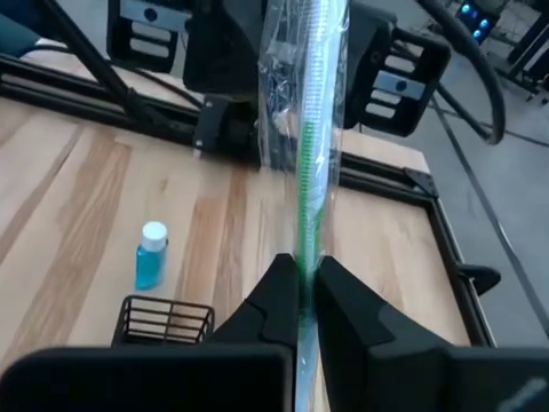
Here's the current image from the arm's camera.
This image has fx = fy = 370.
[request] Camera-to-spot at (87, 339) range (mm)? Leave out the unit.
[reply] 356
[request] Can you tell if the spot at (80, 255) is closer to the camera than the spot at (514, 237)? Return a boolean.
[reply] True
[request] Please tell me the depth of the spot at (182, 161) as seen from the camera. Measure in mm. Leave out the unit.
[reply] 556
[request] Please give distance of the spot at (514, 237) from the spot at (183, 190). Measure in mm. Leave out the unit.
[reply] 2496
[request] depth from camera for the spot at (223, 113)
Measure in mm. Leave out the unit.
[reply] 581
